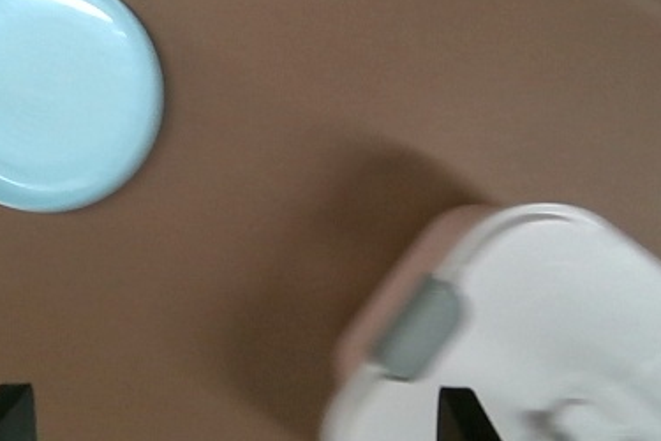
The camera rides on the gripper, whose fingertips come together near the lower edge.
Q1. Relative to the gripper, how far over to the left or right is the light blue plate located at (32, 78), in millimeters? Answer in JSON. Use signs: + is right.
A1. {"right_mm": -180}

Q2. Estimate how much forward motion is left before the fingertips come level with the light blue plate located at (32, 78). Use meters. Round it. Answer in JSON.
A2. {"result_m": 0.37}

